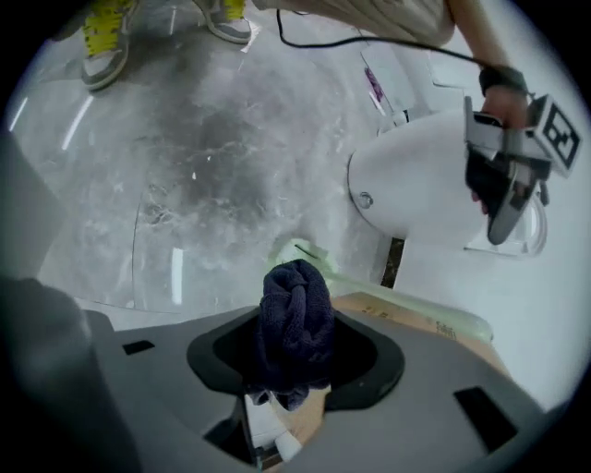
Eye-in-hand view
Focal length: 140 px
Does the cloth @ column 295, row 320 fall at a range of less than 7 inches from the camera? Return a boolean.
true
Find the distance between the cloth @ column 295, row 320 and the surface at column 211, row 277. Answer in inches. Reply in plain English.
Close to 10.6 inches.
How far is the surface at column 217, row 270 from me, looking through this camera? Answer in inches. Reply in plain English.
It's about 11.0 inches away.
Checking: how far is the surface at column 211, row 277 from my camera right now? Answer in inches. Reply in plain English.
Around 10.7 inches.
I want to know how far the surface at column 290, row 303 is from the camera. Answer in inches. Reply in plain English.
Roughly 3.6 inches.
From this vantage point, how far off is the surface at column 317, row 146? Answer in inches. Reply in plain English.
I'd say 14.2 inches.
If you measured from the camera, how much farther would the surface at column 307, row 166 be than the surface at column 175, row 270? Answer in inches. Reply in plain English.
4.7 inches more distance.
